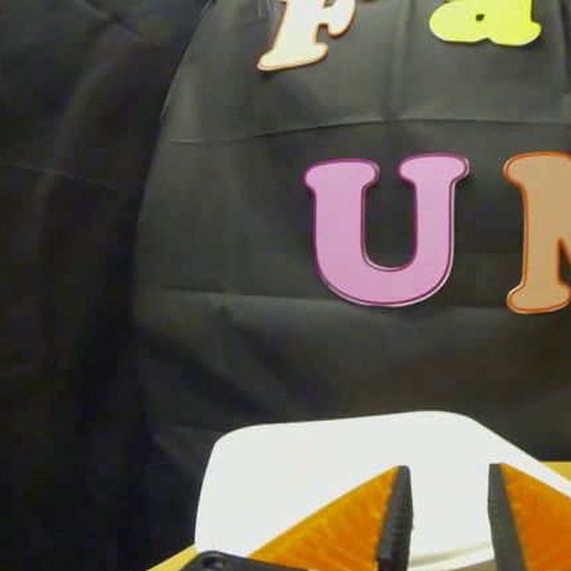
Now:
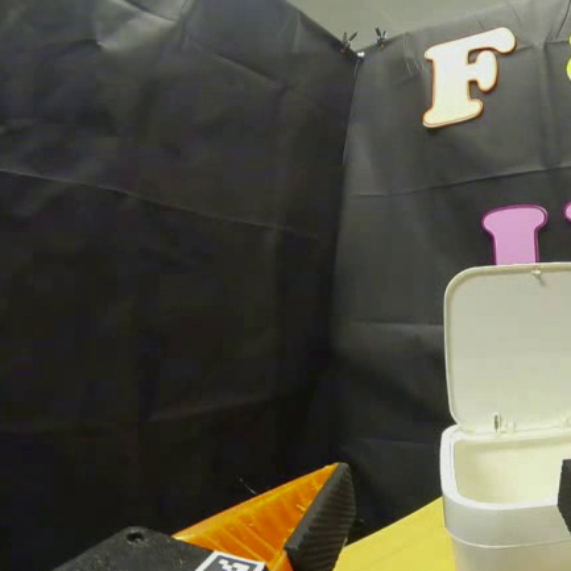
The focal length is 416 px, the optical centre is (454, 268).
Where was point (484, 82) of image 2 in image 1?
[335, 26]
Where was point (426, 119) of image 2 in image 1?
[262, 61]
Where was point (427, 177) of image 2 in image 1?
[252, 124]
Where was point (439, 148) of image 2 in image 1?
[270, 93]
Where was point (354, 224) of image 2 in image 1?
[165, 176]
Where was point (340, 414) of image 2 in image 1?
[145, 396]
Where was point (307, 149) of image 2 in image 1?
[130, 86]
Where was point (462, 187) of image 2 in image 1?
[288, 137]
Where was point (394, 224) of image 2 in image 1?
[207, 177]
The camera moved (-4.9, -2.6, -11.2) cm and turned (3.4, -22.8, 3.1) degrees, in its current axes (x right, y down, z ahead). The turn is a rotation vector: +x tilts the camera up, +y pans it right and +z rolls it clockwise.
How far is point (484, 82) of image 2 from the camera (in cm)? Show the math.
Same point in image 1: (335, 26)
Lens distortion: too large to triangulate
Depth ~ 96.3 cm
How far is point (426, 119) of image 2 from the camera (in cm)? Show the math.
Same point in image 1: (262, 61)
Lens distortion: too large to triangulate
Depth ~ 103.5 cm
